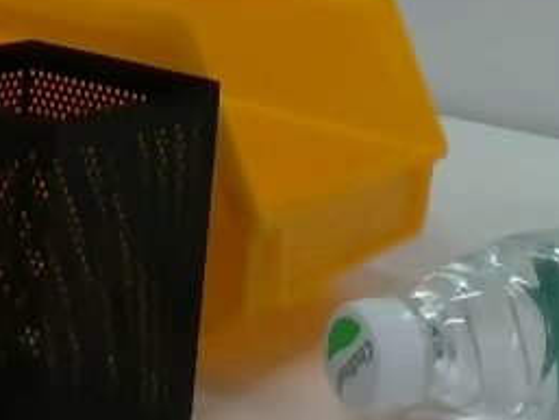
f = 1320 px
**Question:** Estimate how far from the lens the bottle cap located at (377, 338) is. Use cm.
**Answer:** Maybe 38.8 centimetres.

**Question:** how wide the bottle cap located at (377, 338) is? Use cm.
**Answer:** Best guess: 3.2 centimetres.

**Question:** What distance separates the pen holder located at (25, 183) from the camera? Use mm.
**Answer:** Around 322 millimetres.

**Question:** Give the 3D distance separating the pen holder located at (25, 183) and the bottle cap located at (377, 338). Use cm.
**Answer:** The distance is about 12.0 centimetres.

